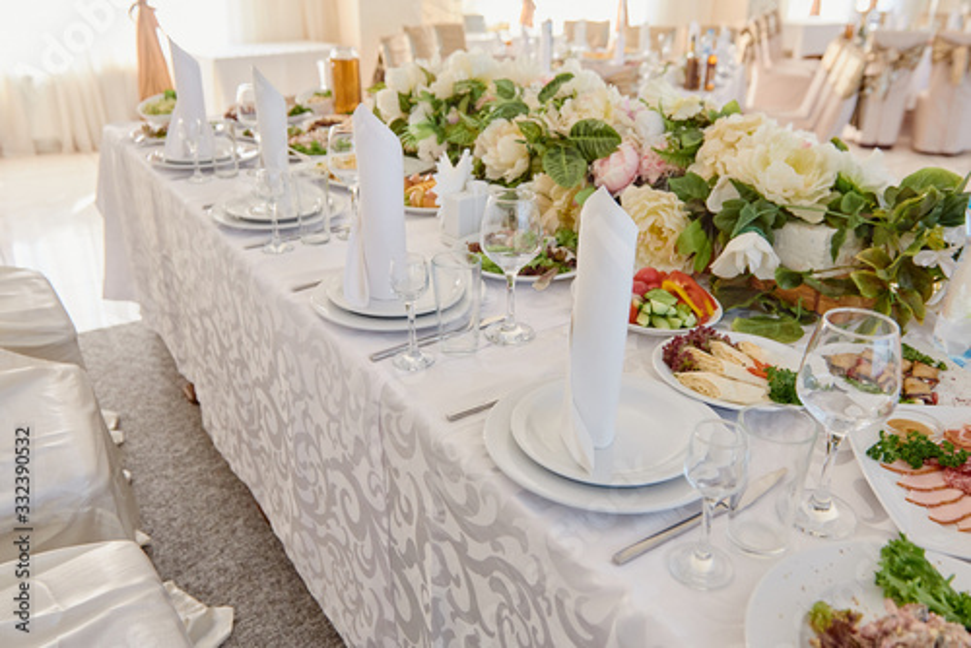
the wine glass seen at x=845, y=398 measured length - 21 centimeters
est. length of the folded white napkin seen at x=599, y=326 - 27 centimeters
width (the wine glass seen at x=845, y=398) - 9 centimeters
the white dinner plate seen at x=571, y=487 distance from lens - 103 centimeters
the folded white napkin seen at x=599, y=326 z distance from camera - 106 centimeters
